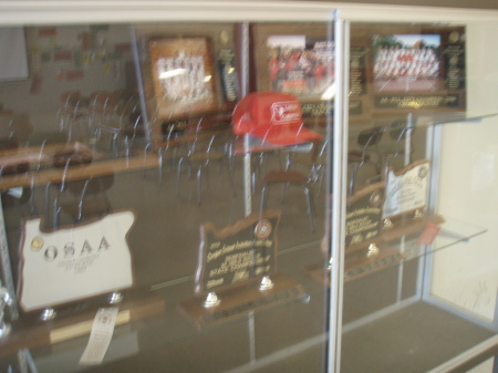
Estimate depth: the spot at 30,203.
184 cm
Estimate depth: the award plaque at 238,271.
202 cm
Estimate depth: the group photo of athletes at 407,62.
230 cm
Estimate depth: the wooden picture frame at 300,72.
208 cm
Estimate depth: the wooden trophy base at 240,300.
201 cm
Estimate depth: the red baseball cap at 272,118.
200 cm
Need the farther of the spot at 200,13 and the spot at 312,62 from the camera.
the spot at 312,62
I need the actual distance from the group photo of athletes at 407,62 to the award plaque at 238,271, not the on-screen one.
86 cm
